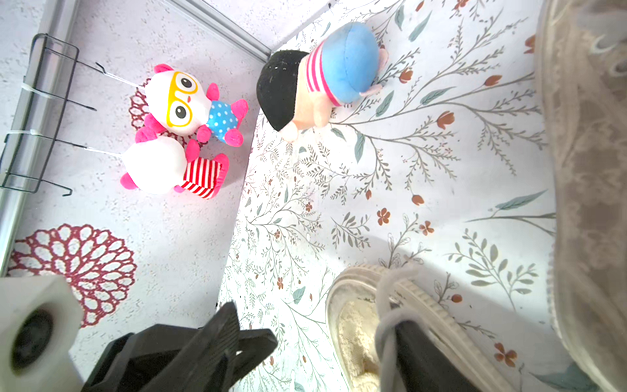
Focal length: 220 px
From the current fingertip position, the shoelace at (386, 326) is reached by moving 32 mm to the right, 2 mm down and 3 mm back.
